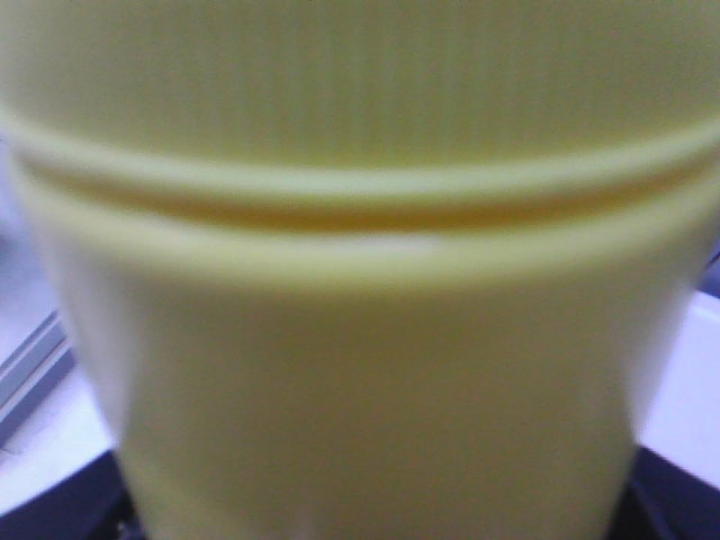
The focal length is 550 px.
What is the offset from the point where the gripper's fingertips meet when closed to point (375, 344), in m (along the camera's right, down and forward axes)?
(0.001, -0.013, 0.005)

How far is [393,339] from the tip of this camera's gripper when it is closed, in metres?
0.015

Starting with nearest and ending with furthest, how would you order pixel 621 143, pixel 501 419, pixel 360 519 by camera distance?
1. pixel 360 519
2. pixel 501 419
3. pixel 621 143

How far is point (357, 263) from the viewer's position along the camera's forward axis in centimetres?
14.7

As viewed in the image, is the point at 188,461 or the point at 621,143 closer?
the point at 188,461

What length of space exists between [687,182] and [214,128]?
0.250 m

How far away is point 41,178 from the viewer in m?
0.223

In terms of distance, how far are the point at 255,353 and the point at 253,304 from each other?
0.040 ft

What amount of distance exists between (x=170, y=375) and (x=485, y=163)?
0.486 ft

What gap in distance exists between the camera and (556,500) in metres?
0.068

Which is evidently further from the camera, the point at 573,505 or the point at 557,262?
the point at 557,262

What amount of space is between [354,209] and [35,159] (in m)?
0.132

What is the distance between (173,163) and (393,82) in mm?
85

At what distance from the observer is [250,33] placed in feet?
0.591

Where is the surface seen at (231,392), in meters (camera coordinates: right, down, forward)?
(-0.026, 0.028, 0.115)

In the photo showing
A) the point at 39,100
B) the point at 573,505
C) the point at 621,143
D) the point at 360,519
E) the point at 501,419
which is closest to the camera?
the point at 573,505

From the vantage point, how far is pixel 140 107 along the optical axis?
20.1 centimetres

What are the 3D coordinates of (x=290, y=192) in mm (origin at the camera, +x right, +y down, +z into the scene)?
(-23, -23, 196)

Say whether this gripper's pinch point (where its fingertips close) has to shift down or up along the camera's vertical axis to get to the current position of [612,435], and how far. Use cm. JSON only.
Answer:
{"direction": "down", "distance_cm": 2.8}

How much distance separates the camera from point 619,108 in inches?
9.88

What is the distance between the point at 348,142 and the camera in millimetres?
195

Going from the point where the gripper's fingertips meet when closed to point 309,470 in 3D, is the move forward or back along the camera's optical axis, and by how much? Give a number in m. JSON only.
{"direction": "back", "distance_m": 0.036}

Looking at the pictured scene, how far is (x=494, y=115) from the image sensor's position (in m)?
0.214

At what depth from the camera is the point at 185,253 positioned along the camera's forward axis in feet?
0.558

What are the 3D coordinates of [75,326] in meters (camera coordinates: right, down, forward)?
(-0.088, 0.022, 0.175)

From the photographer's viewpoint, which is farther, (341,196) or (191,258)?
(341,196)

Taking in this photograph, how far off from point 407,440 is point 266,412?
0.026 m
